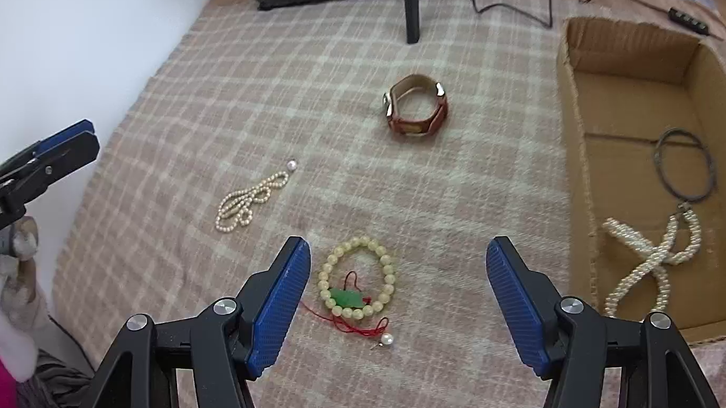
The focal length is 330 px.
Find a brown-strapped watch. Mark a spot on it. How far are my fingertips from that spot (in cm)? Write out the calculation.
Where the fingertips would meet: pixel (401, 247), depth ≈ 12.9 cm
Brown-strapped watch: pixel (415, 81), depth ≈ 30.3 cm
Ahead = object depth - fingertip depth = 30.3 - 12.9 = 17.4 cm
Right of the fingertips ≈ 1.5 cm
Down from the fingertips ≈ -10.8 cm
Distance = sqrt(ahead^2 + right^2 + down^2) = sqrt(17.4^2 + 1.5^2 + (-10.8)^2) = 20.5 cm
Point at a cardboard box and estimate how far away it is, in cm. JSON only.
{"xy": [630, 81], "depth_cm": 25.8}
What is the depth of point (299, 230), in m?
0.256
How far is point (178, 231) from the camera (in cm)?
28.2
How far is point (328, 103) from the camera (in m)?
0.327
